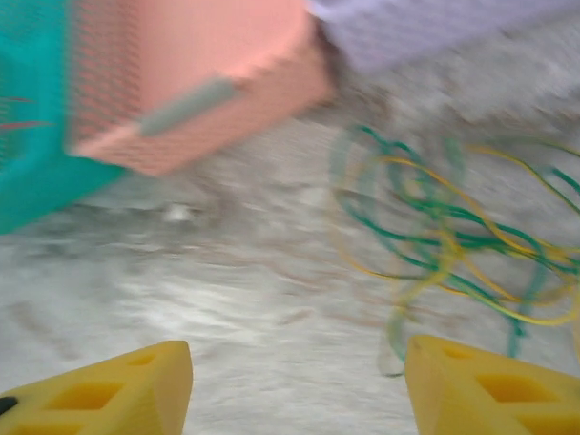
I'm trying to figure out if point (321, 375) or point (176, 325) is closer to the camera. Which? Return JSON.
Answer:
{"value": "point (321, 375)"}
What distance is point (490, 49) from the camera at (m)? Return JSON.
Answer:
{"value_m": 0.261}
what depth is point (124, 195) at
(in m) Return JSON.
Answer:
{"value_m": 0.376}
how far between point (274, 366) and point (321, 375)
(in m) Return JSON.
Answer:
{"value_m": 0.035}
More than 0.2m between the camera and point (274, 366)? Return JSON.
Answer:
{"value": true}
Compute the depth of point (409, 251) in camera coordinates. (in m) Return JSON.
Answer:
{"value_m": 0.248}
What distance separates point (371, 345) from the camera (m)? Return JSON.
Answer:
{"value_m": 0.242}
